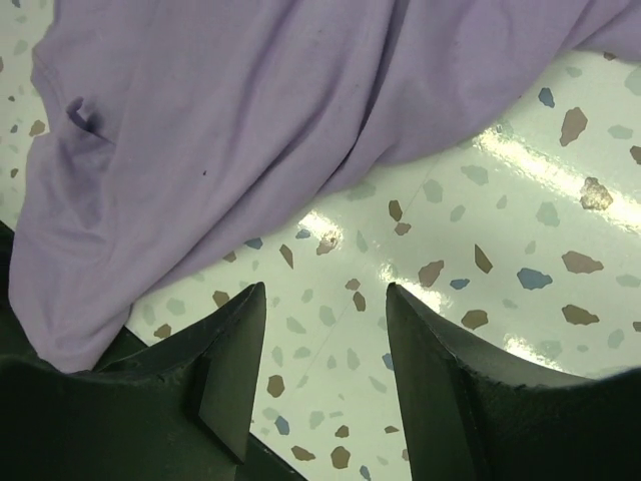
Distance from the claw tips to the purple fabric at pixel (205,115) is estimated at 185 millimeters.
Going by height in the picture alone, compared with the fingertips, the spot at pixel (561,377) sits lower.
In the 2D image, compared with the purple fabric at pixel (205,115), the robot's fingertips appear lower.
